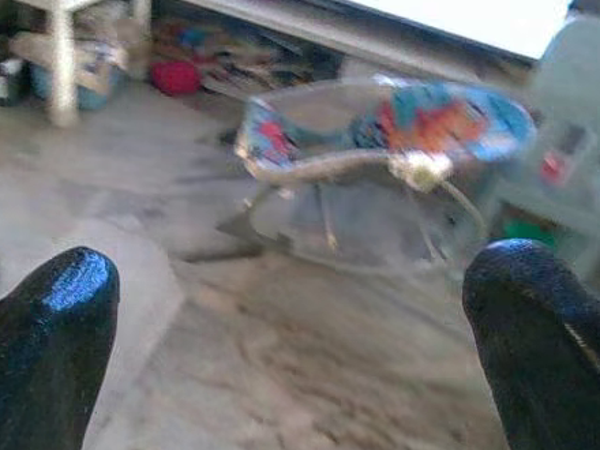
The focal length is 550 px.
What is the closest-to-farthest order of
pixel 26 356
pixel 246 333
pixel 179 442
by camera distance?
pixel 26 356 < pixel 179 442 < pixel 246 333

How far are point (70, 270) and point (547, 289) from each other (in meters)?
0.076

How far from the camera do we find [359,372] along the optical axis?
3.511ft

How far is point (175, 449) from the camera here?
0.861 meters

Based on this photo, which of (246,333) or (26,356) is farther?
(246,333)

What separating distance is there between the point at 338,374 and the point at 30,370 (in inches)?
40.63

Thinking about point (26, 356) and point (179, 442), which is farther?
point (179, 442)

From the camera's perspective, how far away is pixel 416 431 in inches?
39.44

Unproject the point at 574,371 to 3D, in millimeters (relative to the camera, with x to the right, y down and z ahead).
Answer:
(35, 19, 74)

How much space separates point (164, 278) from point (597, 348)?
1.116 meters

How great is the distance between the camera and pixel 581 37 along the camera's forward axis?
103.4 cm

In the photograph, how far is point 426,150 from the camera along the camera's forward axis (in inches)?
52.80

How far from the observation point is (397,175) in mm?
1184

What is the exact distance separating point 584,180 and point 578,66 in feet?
0.853

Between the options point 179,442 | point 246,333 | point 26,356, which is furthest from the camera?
point 246,333

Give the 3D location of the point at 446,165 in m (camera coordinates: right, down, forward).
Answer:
(0.296, -0.120, 1.170)

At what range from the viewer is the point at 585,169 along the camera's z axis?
1.190 meters

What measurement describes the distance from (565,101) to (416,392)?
0.616m

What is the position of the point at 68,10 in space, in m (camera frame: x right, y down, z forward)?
(-0.576, -0.535, 1.355)

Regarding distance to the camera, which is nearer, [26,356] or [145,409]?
[26,356]

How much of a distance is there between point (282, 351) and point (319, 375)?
8.4 cm

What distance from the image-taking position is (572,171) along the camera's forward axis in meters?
1.202

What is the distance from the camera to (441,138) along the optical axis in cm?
136.3
